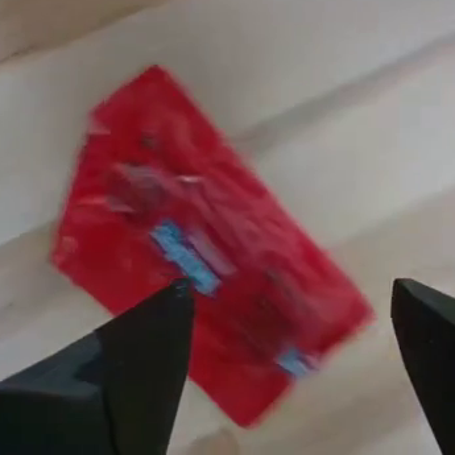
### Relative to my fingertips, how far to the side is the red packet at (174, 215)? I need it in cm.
left: 3.5 cm

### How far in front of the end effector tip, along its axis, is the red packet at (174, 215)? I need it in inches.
1.1 in

